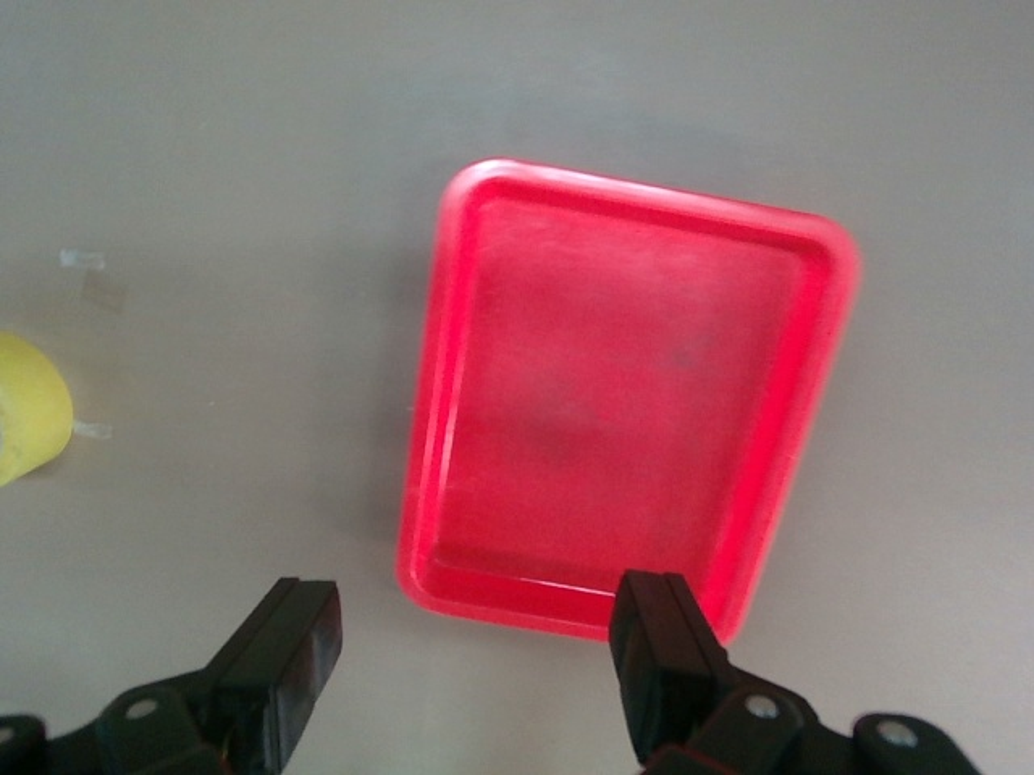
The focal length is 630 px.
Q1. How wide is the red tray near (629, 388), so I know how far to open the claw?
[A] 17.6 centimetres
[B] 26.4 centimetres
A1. [B]

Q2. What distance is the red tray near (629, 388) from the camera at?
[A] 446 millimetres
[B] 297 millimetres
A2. [A]

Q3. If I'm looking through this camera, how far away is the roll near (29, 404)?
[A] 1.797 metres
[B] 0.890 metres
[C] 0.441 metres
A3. [C]

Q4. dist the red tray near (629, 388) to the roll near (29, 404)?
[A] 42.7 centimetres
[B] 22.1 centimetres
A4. [A]

